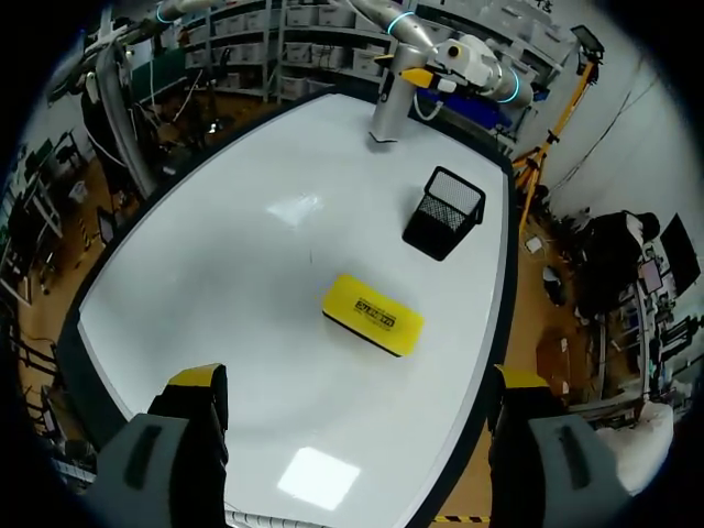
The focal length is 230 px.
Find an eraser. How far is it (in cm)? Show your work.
Position in the image: (373, 315)
Edge pixels: (329, 290), (417, 341)
Size in pixels = √((417 − 329)² + (341 − 290)²) = 102 px
Real size ≈ 11.1 cm
Depth = focal length × real size ÷ size in pixels = 230 × 11.1 ÷ 102 = 25.0 cm
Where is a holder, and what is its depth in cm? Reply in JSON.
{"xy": [442, 212], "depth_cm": 25.8}
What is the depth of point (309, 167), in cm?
37.8
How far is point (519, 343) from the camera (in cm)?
115.3
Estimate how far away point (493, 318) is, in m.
0.29
